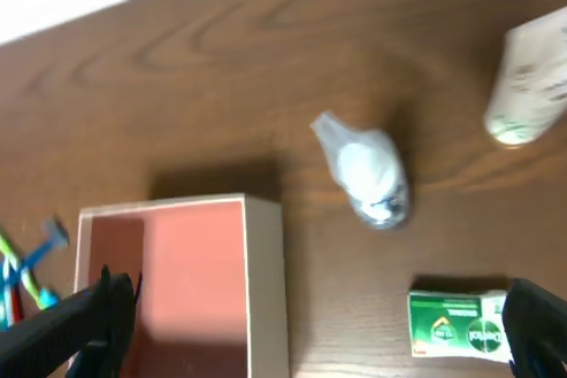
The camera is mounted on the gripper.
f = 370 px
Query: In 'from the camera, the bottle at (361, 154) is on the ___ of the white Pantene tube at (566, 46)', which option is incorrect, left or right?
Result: Right
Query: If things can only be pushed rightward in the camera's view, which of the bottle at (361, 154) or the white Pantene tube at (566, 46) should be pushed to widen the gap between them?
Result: The white Pantene tube
